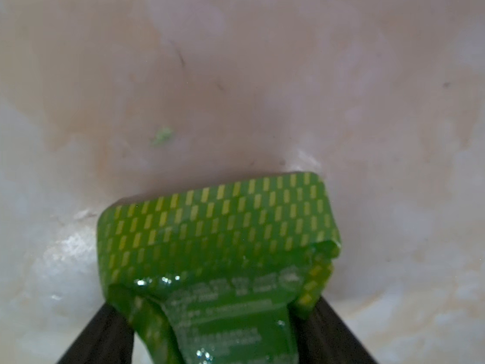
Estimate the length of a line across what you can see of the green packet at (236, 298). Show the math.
Physical size: about 5.1 cm
Opposite edges: (124, 315), (324, 286)
Apparent size = sqrt((324 - 124)^2 + (315 - 286)^2) = 202 px
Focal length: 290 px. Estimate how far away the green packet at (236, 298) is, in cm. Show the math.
Depth = focal length * physical size / apparent size = 290 * 5.1 / 202 = 7.3 cm
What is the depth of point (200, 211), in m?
0.077
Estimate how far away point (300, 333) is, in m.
0.078
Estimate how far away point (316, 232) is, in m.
0.074
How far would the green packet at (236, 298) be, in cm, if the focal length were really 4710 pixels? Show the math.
Depth = focal length * physical size / apparent size = 4710 * 5.1 / 202 = 118.9 cm
